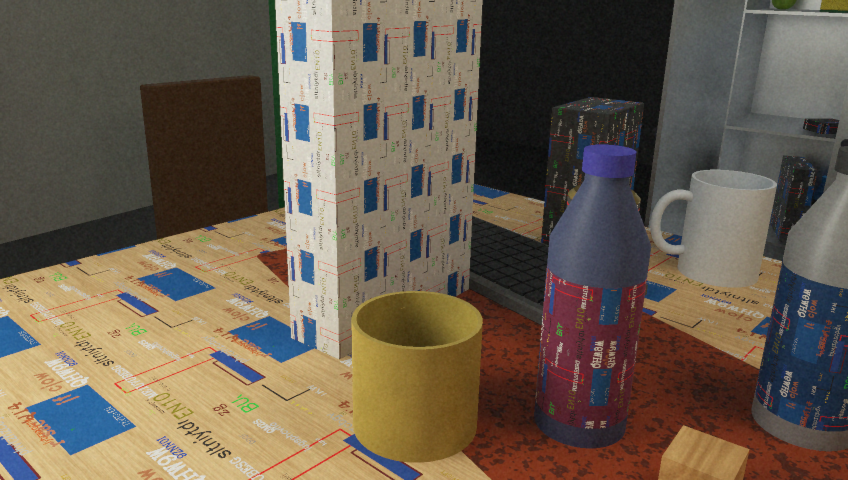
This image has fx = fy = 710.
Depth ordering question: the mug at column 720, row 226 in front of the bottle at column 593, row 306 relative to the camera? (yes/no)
no
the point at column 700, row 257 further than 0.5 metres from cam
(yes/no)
yes
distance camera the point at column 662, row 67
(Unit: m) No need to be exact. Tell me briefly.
That's 3.89 metres.
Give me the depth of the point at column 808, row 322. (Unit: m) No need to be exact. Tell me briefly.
Roughly 0.44 metres.
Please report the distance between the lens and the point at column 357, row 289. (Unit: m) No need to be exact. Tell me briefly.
The point at column 357, row 289 sits about 0.55 metres away.
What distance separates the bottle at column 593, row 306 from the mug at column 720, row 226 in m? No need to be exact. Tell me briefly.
Around 0.33 metres, point to point.
